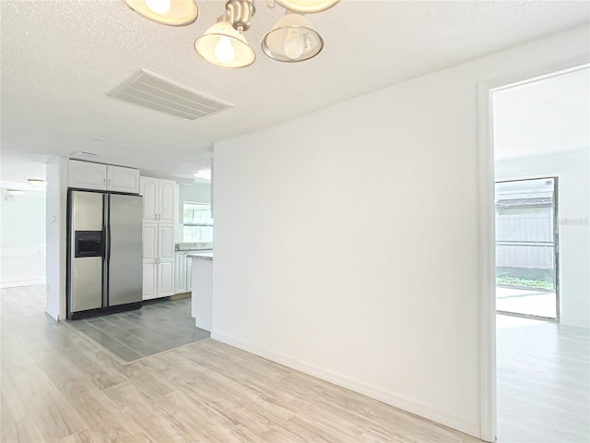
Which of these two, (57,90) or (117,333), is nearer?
(57,90)

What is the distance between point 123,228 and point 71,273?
97 cm

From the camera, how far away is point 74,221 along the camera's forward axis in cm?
450

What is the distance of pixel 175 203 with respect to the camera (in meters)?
6.05

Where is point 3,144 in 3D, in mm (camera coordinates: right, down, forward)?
(-3612, -953, 3738)

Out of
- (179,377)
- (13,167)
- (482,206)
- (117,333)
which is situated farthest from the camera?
(13,167)

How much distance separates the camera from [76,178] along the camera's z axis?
4.61 m

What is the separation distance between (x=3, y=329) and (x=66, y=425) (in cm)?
315

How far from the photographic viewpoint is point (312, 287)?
2797 millimetres

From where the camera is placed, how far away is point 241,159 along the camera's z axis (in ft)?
11.5

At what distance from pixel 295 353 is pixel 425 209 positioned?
71.5 inches

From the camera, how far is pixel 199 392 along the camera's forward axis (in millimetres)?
2469

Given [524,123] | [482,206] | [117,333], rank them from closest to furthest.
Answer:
1. [482,206]
2. [524,123]
3. [117,333]

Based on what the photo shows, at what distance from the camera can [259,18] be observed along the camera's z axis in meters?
1.54

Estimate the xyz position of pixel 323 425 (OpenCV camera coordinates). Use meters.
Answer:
(0.19, 1.38, 2.05)

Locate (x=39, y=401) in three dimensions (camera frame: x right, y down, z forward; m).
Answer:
(-1.98, 1.39, 2.33)

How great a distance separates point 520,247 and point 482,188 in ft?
13.8

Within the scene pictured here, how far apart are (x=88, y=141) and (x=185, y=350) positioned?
9.02 ft

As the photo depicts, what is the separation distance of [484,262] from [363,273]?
2.80 feet

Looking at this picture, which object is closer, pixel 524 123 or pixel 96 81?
pixel 96 81

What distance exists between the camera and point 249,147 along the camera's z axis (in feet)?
11.2

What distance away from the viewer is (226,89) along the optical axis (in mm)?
2328

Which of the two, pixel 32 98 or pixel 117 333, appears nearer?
pixel 32 98
